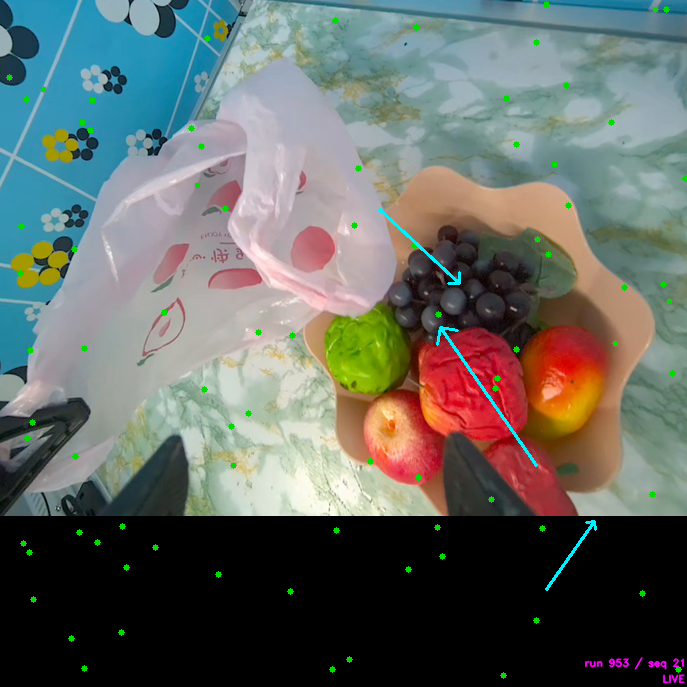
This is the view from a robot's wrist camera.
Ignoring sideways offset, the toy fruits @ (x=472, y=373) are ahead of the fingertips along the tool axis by 0.110 m.
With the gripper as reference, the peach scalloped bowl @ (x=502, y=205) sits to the right.
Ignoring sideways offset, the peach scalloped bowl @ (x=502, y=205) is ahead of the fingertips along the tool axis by 0.231 m.
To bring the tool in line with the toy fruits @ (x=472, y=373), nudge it right.
